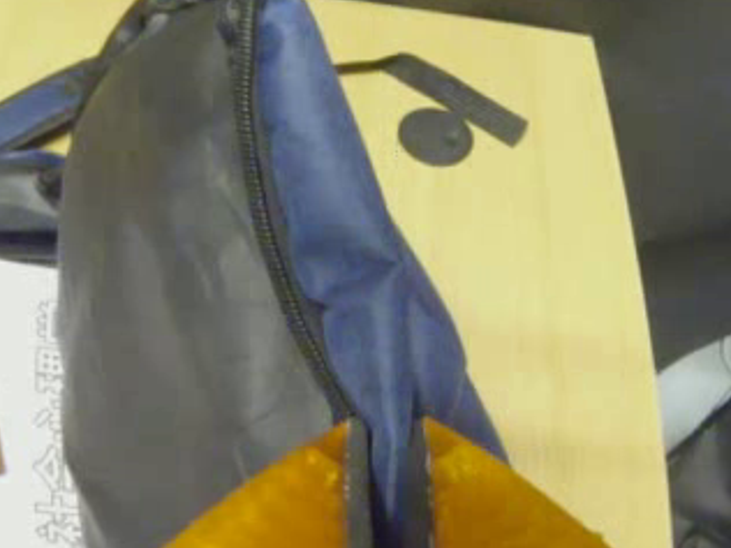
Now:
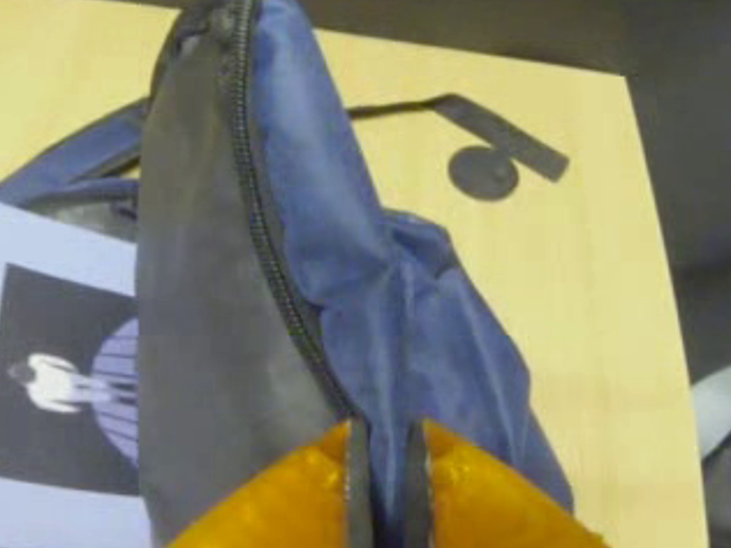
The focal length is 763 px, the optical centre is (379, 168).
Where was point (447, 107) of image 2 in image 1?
[398, 67]
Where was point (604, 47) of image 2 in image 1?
[568, 5]
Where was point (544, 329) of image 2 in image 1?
[494, 297]
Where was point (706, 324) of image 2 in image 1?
[680, 300]
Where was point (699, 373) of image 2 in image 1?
[674, 349]
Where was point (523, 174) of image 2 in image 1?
[479, 138]
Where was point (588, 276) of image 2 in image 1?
[546, 246]
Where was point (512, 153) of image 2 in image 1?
[466, 116]
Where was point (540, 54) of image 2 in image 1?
[499, 12]
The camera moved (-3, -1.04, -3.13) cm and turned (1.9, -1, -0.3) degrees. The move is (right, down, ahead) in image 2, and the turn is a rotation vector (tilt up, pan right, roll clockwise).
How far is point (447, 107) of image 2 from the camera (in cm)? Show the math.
Match in image 1: (398, 67)
Lens distortion: too large to triangulate
Estimated depth ≈ 61.9 cm
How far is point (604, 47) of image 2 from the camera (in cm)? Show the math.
Match in image 1: (568, 5)
Lens distortion: too large to triangulate
Estimated depth ≈ 64.2 cm
